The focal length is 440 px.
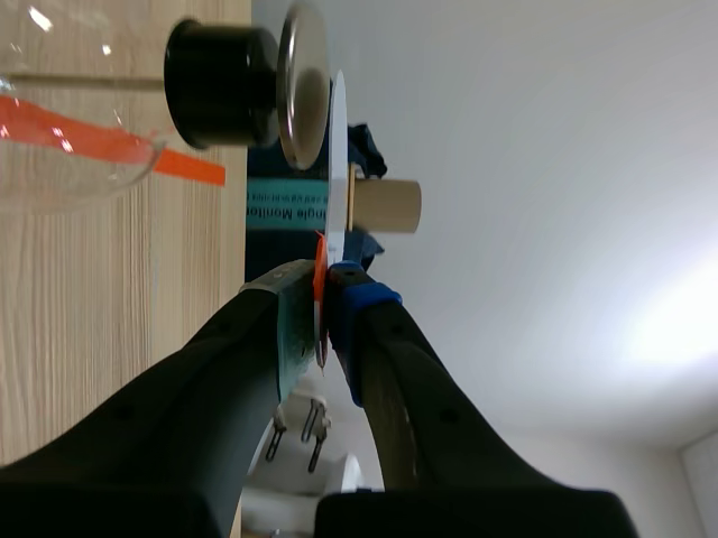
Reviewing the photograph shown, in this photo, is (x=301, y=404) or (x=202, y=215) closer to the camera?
(x=202, y=215)

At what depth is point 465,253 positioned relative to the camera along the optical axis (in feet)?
4.472

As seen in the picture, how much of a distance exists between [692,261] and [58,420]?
1.496 metres

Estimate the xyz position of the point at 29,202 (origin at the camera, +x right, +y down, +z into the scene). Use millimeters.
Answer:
(-168, -32, 216)

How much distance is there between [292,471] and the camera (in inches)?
95.87

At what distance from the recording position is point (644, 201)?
1.122 metres

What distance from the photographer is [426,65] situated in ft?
3.136

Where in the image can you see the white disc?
[336, 167]

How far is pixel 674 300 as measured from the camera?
4.505ft

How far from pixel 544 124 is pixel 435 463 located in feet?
3.622

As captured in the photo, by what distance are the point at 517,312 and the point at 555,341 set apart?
9.36 inches

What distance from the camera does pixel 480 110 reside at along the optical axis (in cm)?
101.5

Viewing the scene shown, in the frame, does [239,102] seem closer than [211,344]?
No

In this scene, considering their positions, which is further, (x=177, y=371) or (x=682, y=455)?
(x=682, y=455)

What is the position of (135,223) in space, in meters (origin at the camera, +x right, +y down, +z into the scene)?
(-0.160, -0.030, 0.301)

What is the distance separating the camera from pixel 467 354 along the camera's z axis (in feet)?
5.951

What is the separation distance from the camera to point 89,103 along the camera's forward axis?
25.1cm

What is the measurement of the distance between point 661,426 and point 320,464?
5.693 ft
